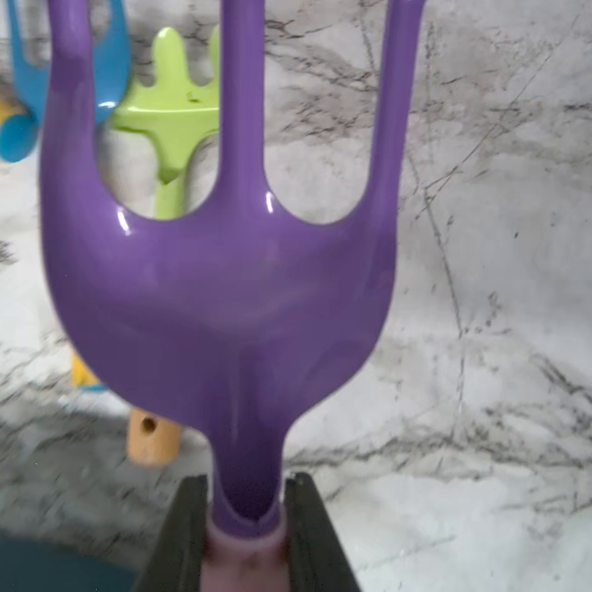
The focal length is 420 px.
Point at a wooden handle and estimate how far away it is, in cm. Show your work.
Position in the image: (152, 433)
Edge pixels: (128, 435), (179, 444)
Apparent size = sqrt((179 - 128)^2 + (444 - 435)^2) = 52 px
Actual size ≈ 2.2 cm
Depth = focal length * actual size / apparent size = 420 * 2.2 / 52 = 17.8 cm
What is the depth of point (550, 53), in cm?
20.1
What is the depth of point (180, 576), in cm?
6.3
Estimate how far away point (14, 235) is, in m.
0.228
